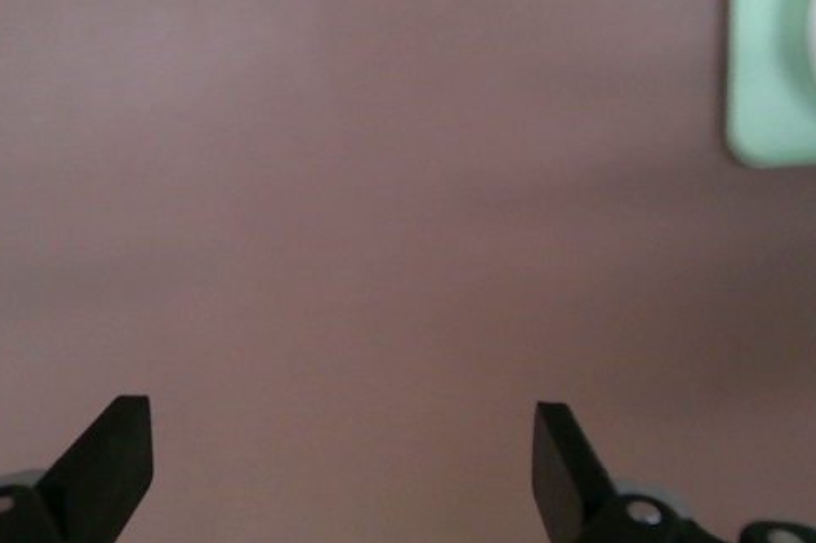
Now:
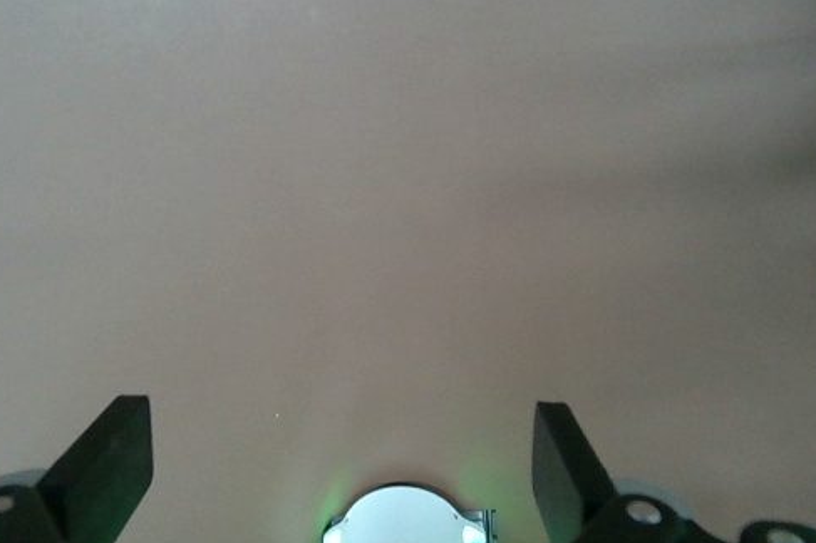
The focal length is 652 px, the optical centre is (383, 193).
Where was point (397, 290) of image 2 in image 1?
[291, 439]
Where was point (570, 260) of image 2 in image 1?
[469, 403]
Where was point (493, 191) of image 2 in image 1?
[381, 336]
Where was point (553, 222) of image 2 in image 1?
[447, 365]
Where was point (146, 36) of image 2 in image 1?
[15, 191]
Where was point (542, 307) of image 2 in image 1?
[444, 452]
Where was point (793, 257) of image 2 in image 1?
[704, 392]
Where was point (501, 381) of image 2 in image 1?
[409, 530]
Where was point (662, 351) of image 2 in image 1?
hidden
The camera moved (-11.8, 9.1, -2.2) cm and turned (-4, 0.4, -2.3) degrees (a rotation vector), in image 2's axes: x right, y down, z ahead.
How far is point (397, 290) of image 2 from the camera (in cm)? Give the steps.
Match in image 1: (291, 439)
Lens distortion: small
Without the rotation = (291, 439) rotated by (4, -0.4, 2.3) degrees = (280, 385)
Parallax in x = 280 - 397 = -117 px
Pixels from centre = 280 - 383 = -103 px
Depth = (focal length × move right - pixels from centre × move ahead) / parallax = (652 × (-11.8) - (-103) × (-2.2)) / (-117) = (-7693.6 - 226.6) / (-117) = -7920.2 / (-117) = 67.7 cm
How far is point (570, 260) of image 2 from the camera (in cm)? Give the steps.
Match in image 1: (469, 403)
Lens distortion: small
Without the rotation = (469, 403) rotated by (4, -0.4, 2.3) degrees = (455, 357)
Parallax in x = 455 - 570 = -115 px
Pixels from centre = 455 - 383 = 72 px
Depth = (focal length × move right - pixels from centre × move ahead) / parallax = (652 × (-11.8) - 72 × (-2.2)) / (-115) = (-7693.6 - (-158.4)) / (-115) = -7535.2 / (-115) = 65.5 cm
